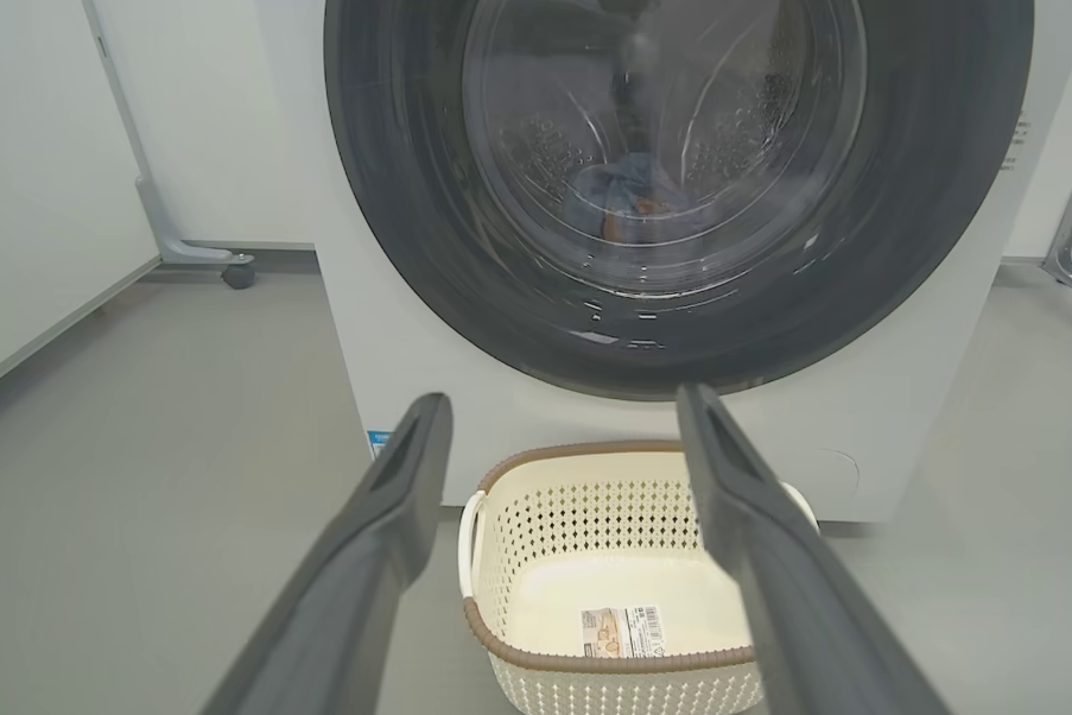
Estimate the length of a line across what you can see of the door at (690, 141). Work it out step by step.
Real size ≈ 46.5 cm
Edges: (336, 141), (1008, 141)
Apparent size = 1008 - 336 = 672 px
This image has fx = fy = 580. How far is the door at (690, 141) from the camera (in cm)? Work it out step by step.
Depth = focal length × real size / apparent size = 580 × 46.5 / 672 = 40.1 cm
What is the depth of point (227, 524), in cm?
59.3
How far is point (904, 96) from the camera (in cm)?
39.4
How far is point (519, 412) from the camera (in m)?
0.575
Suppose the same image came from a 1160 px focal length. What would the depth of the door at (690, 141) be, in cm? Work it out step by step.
Depth = focal length × real size / apparent size = 1160 × 46.5 / 672 = 80.3 cm
